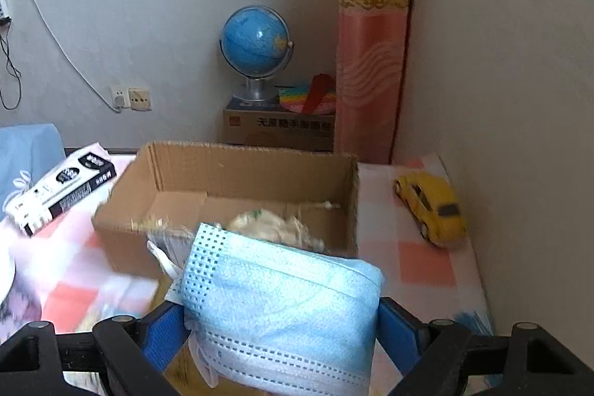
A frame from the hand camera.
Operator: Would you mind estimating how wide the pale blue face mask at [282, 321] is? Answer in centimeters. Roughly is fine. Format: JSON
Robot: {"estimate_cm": 6}
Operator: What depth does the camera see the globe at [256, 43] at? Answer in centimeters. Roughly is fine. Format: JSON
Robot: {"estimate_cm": 96}
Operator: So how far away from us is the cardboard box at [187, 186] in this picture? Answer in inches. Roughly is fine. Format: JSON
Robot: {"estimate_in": 17}
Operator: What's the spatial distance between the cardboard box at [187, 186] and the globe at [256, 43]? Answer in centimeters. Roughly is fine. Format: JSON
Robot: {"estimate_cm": 69}
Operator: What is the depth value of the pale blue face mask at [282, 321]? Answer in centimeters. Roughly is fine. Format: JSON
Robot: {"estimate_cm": 11}
